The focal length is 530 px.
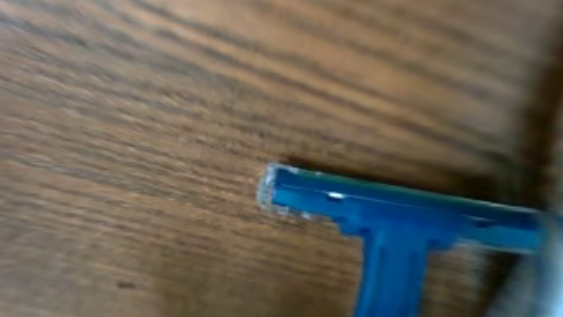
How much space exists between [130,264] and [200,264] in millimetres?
13

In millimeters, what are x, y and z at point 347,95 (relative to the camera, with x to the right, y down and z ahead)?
(10, -10, 82)

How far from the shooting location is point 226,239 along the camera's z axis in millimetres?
94

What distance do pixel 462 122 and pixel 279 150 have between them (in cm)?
2.9

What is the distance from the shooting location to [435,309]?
98mm

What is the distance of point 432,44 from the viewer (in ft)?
0.258

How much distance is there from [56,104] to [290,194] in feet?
0.132

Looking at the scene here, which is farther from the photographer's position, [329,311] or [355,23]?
[329,311]

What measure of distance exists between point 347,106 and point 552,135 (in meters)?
0.033

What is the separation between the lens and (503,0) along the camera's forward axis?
75mm

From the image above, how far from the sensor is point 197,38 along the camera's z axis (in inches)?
3.17

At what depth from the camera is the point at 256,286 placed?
98 millimetres

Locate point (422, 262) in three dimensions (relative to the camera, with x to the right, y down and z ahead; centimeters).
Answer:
(2.1, 1.6, 7.8)

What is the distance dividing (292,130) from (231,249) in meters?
0.025

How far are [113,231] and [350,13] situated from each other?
0.181 feet

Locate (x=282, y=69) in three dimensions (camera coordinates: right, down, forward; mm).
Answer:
(0, -13, 82)

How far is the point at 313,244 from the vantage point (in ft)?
0.306

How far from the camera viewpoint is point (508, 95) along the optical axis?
0.265 feet

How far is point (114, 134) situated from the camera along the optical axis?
0.287ft
